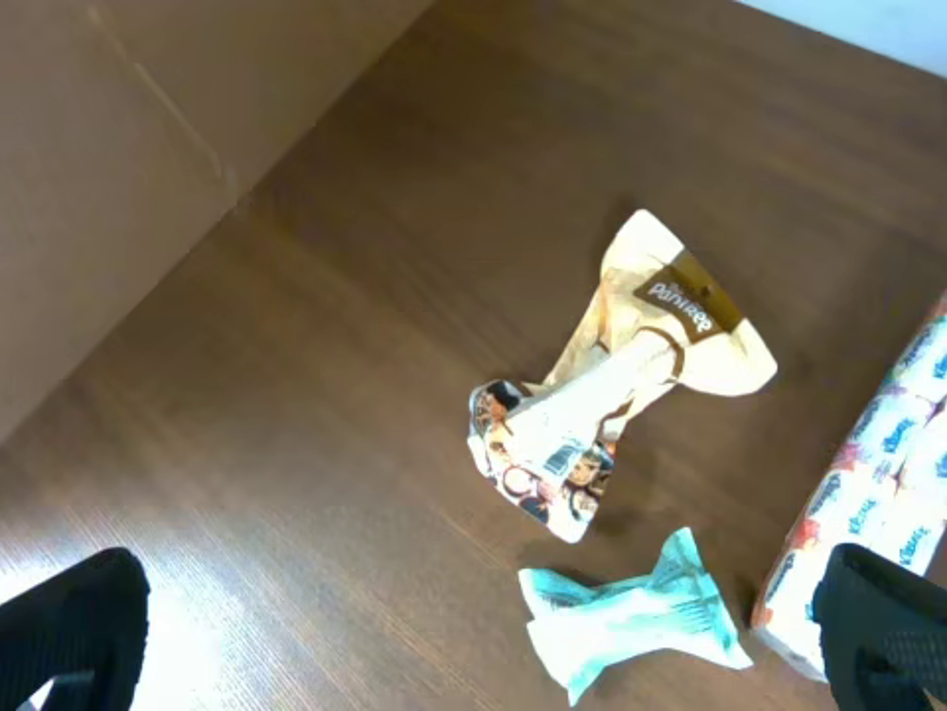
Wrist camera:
Question: how much distance between gripper fingers and the tan snack packet @ <665, 334>
1. 62.5 cm
2. 35.6 cm
Answer: 2. 35.6 cm

